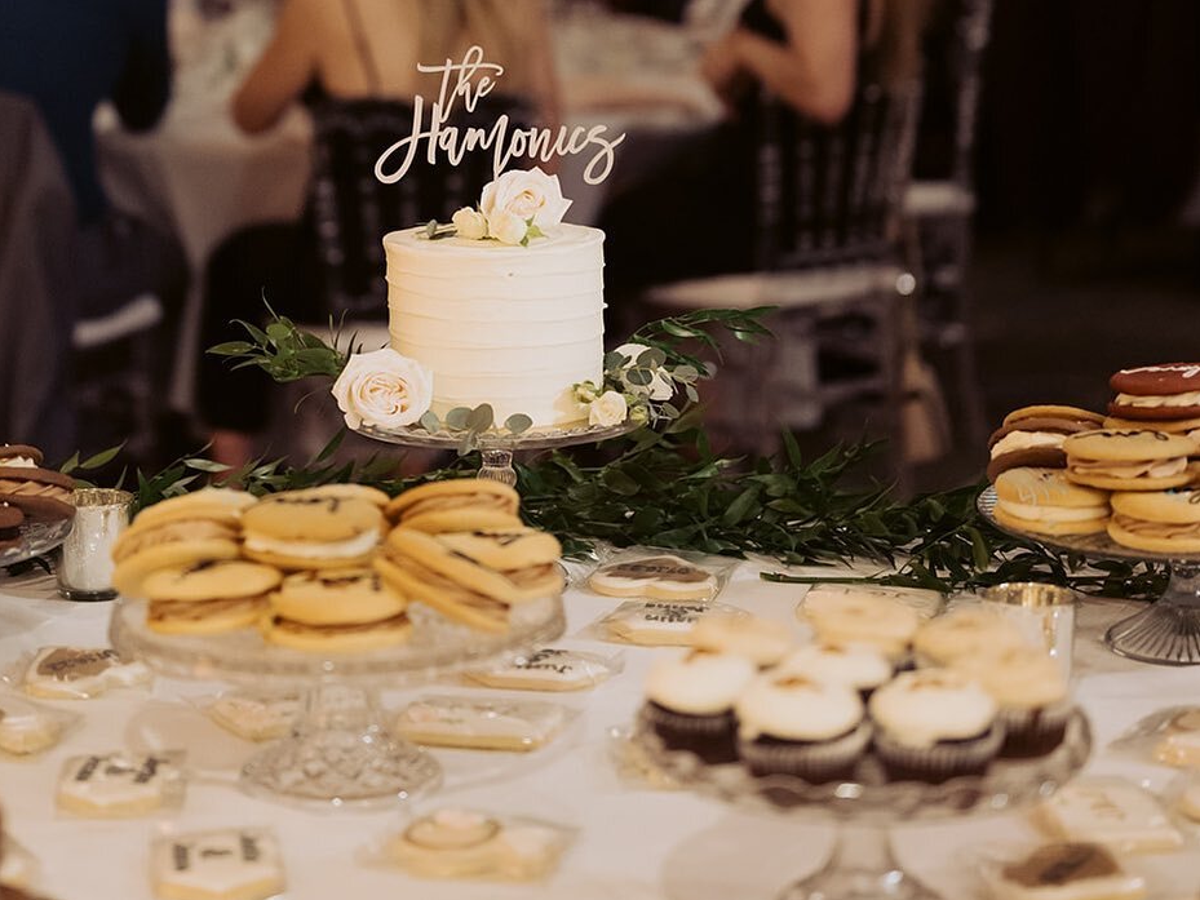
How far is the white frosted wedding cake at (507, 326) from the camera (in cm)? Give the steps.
Edges: (387, 326), (604, 326)
Real size ~ 16.3 cm
Apparent size = 604 - 387 = 217 px
Focal length ~ 3750 px
Depth = focal length * real size / apparent size = 3750 * 16.3 / 217 = 281.7 cm
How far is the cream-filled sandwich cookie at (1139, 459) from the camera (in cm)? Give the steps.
Edges: (1065, 456), (1198, 453)
Real size ~ 9.4 cm
Apparent size = sqrt((1198 - 1065)**2 + (456 - 453)**2) = 133 px
Depth = focal length * real size / apparent size = 3750 * 9.4 / 133 = 265.0 cm
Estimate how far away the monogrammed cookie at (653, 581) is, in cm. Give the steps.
Edges: (587, 578), (718, 578)
Real size ~ 9.9 cm
Apparent size = 718 - 587 = 131 px
Depth = focal length * real size / apparent size = 3750 * 9.9 / 131 = 283.4 cm
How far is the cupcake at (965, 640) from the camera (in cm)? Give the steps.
Edges: (913, 652), (1027, 632)
Real size ~ 7.0 cm
Apparent size = sqrt((1027 - 913)**2 + (652 - 632)**2) = 116 px
Depth = focal length * real size / apparent size = 3750 * 7.0 / 116 = 226.3 cm
